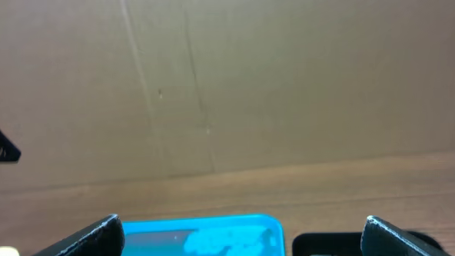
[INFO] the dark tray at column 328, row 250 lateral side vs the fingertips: right
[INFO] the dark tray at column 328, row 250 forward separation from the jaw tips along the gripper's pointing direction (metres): 0.194
